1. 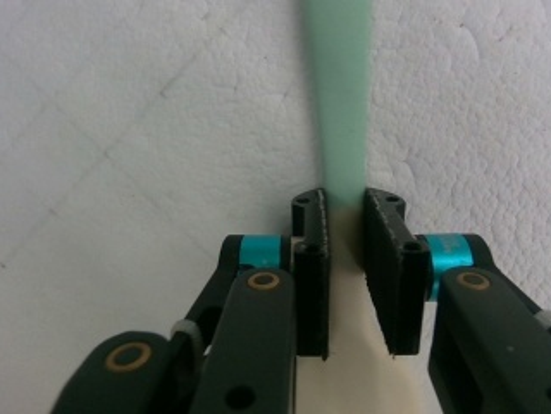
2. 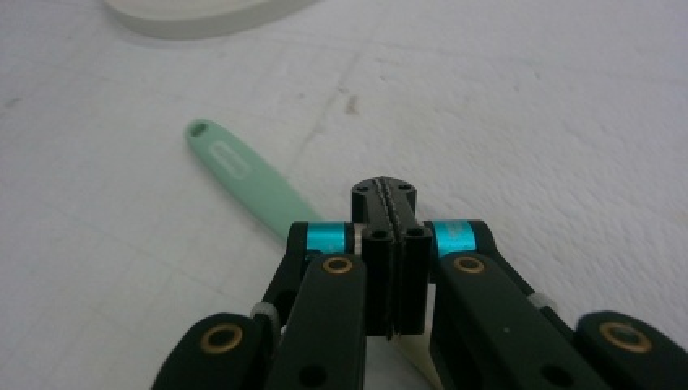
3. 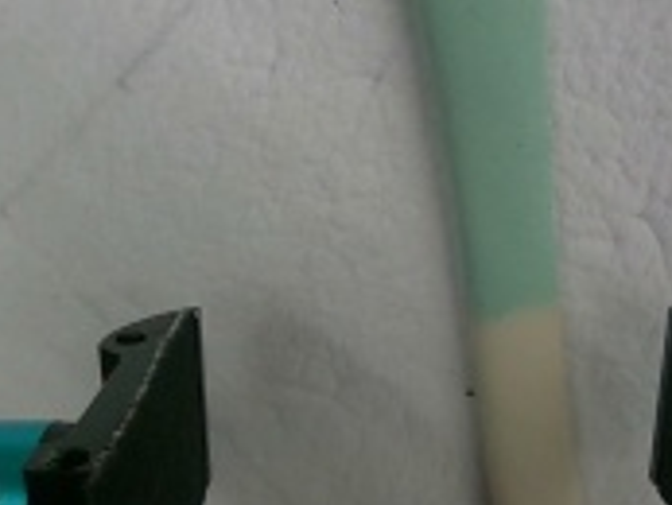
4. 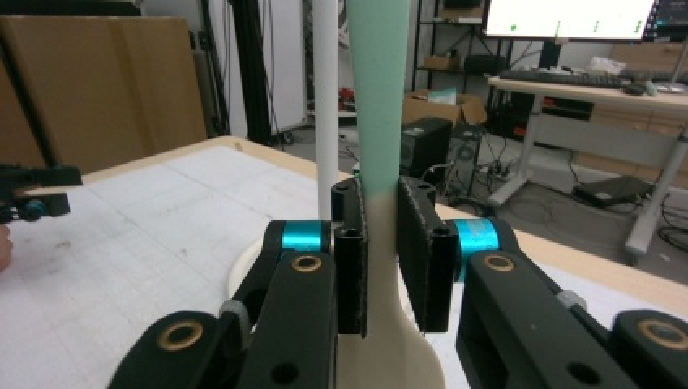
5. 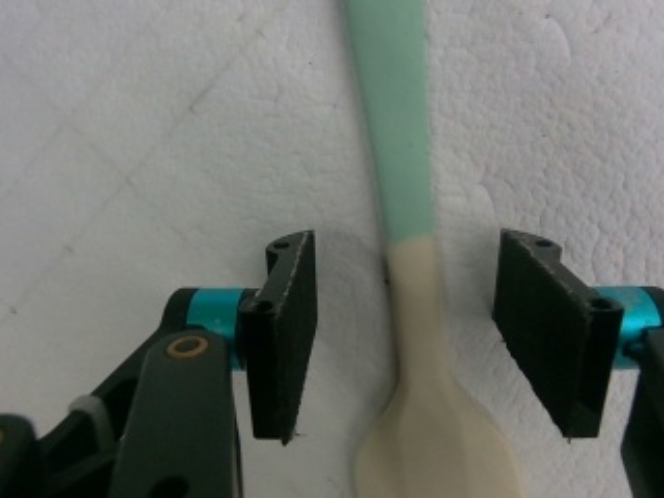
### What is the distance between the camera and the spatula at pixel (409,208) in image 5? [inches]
4.1

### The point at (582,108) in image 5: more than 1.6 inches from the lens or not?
yes

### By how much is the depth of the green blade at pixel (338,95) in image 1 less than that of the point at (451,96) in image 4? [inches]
107.2

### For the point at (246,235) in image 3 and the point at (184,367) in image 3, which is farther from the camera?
point at (246,235) in image 3

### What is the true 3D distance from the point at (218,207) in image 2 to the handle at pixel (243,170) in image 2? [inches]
0.7

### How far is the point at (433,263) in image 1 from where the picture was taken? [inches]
2.9

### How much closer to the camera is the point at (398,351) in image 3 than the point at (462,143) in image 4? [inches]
66.1

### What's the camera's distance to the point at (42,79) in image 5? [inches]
4.5

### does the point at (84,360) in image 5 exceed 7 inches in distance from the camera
no

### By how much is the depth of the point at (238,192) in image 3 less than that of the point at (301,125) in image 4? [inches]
111.9

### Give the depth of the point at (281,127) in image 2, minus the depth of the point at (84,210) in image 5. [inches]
1.4

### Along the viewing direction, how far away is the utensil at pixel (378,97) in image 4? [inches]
3.5

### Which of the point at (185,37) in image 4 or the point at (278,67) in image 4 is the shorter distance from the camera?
point at (185,37) in image 4

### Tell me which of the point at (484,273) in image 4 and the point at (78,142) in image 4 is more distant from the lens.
point at (78,142) in image 4

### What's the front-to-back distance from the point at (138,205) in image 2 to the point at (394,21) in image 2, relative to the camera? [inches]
1.1

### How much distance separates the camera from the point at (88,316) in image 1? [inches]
4.8

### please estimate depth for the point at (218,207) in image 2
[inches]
5.4

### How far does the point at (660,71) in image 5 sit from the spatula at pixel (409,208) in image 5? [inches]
2.5

